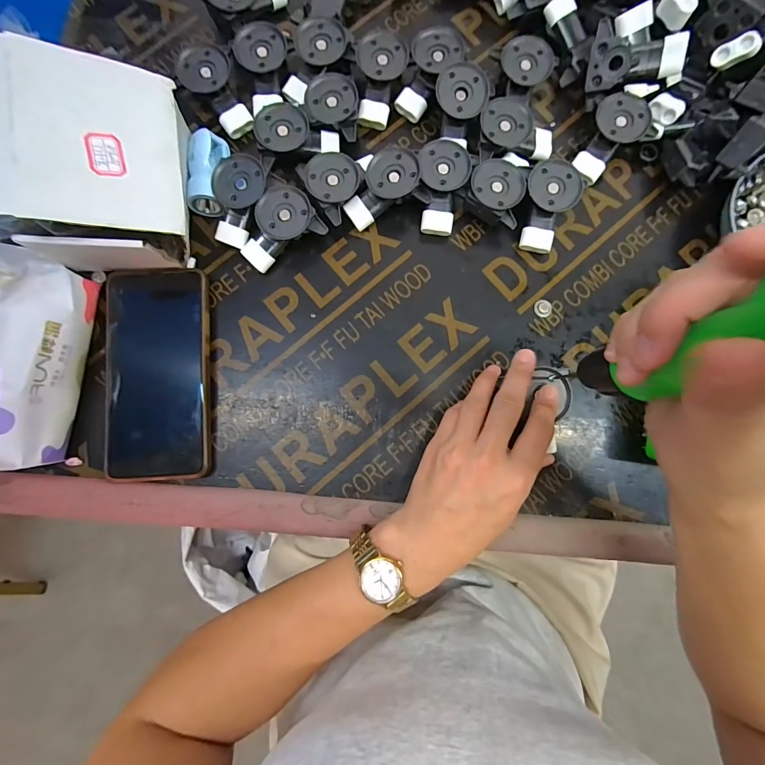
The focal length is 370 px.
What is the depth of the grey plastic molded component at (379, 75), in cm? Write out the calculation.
Endpoints: (380, 30), (384, 130)
True size ≈ 8.5 cm
Size in pixels = sqrt((384 - 380)^2 + (130 - 30)^2) = 100 px
Distance from the camera = focal length * true size / size in pixels = 370 * 8.5 / 100 = 31.4 cm
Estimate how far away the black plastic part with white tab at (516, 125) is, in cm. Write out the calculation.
Endpoints: (480, 114), (552, 148)
True size ≈ 6.7 cm
Size in pixels = sqrt((552 - 480)^2 + (148 - 114)^2) = 80 px
Distance from the camera = focal length * true size / size in pixels = 370 * 6.7 / 80 = 31.0 cm
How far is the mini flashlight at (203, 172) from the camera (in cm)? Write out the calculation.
Endpoints: (211, 131), (201, 216)
True size ≈ 7.1 cm
Size in pixels = sqrt((211 - 201)^2 + (216 - 131)^2) = 86 px
Distance from the camera = focal length * true size / size in pixels = 370 * 7.1 / 86 = 30.5 cm
